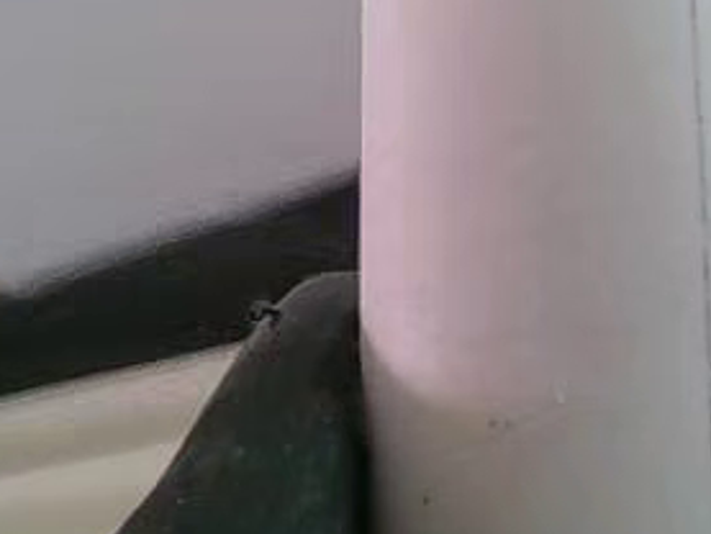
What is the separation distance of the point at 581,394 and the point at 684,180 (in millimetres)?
15

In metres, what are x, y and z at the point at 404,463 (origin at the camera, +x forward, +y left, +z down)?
(0.071, -0.003, 0.013)

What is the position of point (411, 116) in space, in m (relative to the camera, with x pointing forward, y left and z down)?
(0.072, -0.004, -0.010)

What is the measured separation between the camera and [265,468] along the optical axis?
6.7 cm

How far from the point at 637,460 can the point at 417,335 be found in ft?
0.055

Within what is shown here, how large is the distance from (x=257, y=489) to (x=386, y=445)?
0.011 m

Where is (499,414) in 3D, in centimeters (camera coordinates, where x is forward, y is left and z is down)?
(6.6, -0.9, 0.9)

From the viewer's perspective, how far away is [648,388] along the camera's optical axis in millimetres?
63

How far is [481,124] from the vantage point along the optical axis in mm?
68

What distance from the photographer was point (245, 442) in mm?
69

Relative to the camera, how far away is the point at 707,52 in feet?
0.212

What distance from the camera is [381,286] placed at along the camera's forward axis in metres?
0.074

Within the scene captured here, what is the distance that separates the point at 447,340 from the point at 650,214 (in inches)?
0.61

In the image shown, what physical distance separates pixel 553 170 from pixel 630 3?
0.039 ft

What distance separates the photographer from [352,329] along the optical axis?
0.263ft

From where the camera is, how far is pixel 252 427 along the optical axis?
0.070 meters

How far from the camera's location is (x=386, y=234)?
2.92 inches
